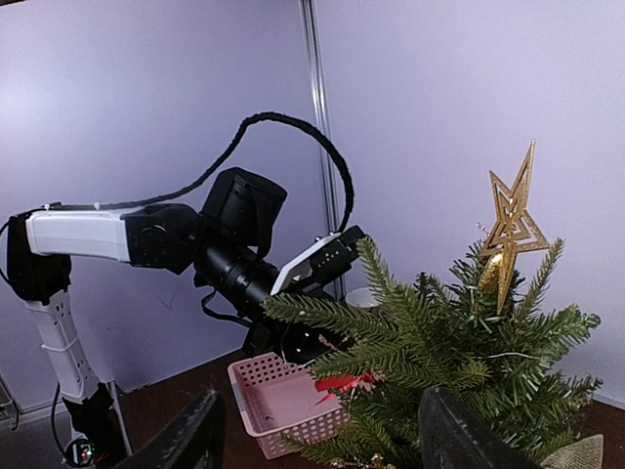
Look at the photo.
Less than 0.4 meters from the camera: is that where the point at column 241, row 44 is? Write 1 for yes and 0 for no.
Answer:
0
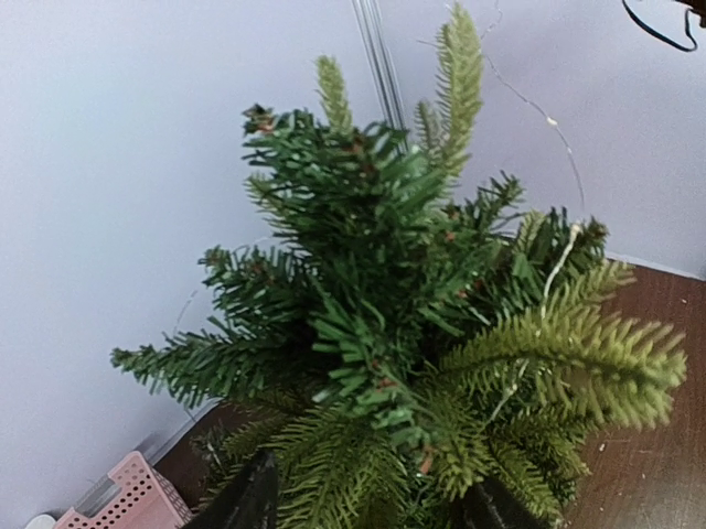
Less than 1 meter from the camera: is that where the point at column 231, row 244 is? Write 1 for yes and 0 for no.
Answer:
1
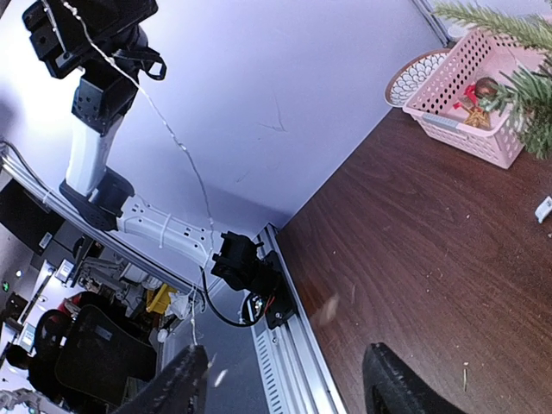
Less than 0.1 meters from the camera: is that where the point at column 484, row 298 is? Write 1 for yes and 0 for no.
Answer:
0
